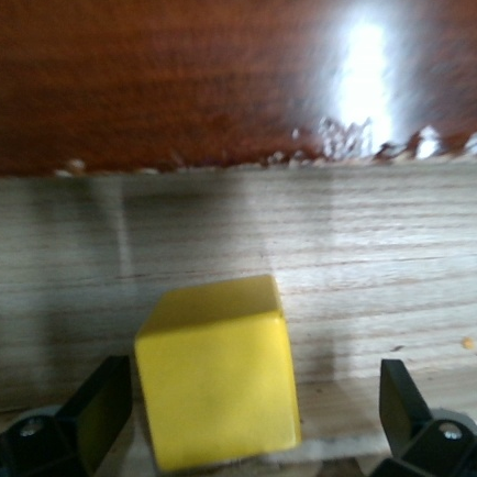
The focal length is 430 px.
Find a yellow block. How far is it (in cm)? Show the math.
Pixel: (212, 344)
Edge pixels: (141, 386), (290, 358)
Apparent span = sqrt((290 - 141)^2 + (386 - 358)^2) = 152 px
Actual span ≈ 4.9 cm
Distance from the camera = focal length * actual span / apparent span = 430 * 4.9 / 152 = 13.9 cm
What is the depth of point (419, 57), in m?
0.097
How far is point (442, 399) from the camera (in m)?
0.186
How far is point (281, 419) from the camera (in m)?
0.143
